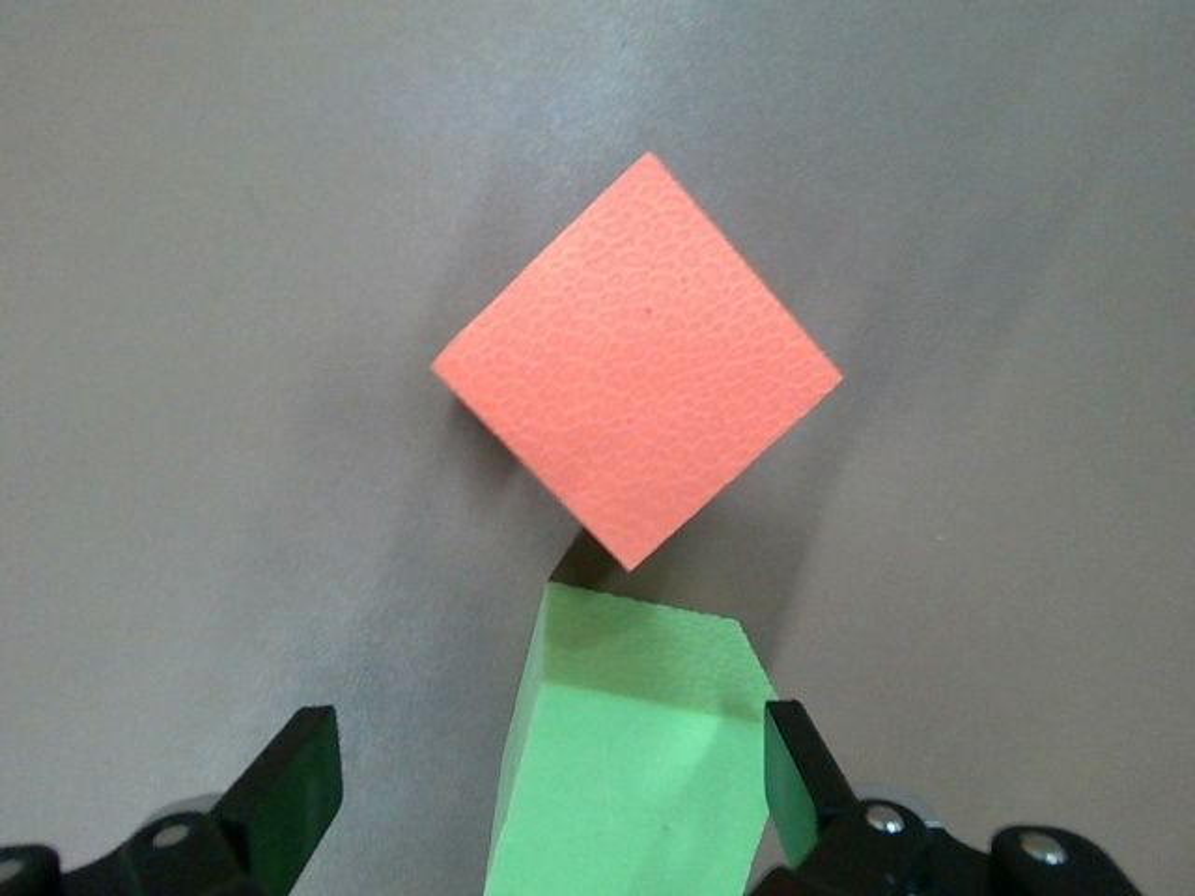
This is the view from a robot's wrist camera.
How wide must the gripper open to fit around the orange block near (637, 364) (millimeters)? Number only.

57

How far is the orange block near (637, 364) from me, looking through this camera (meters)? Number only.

0.140

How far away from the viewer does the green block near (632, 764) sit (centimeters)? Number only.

15.6

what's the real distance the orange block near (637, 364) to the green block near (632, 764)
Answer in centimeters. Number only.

8.6

